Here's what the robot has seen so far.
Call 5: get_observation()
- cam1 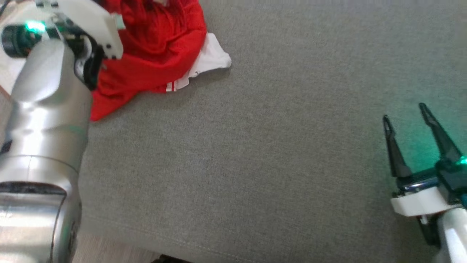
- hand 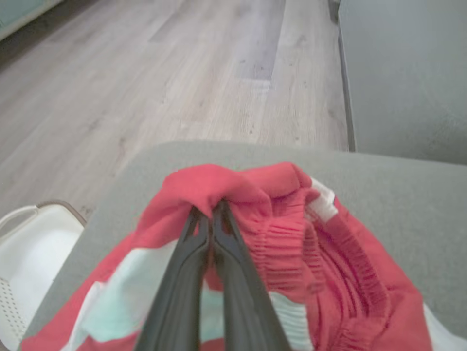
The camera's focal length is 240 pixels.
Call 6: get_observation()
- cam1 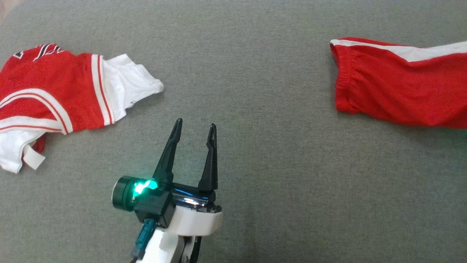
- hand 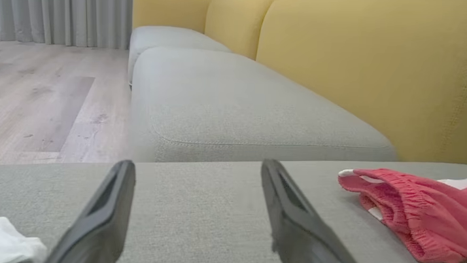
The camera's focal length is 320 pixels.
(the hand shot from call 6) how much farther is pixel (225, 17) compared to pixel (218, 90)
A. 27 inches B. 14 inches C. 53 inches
C. 53 inches
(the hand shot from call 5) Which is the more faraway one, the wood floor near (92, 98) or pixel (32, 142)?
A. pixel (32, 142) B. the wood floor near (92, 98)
B. the wood floor near (92, 98)
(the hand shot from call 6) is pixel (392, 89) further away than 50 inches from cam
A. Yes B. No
B. No
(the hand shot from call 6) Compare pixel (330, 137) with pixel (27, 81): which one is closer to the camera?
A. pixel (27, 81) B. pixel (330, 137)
B. pixel (330, 137)
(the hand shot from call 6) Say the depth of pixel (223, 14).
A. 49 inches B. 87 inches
B. 87 inches
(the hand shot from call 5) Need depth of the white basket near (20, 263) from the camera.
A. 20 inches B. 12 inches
A. 20 inches
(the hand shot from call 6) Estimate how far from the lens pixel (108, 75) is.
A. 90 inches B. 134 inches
A. 90 inches
